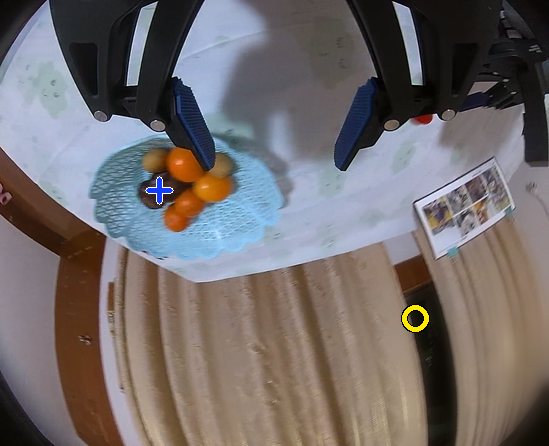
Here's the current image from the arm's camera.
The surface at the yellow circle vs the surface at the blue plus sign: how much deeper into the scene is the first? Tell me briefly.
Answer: 52.5 cm behind.
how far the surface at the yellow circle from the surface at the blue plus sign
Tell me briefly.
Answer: Straight line: 101.9 cm.
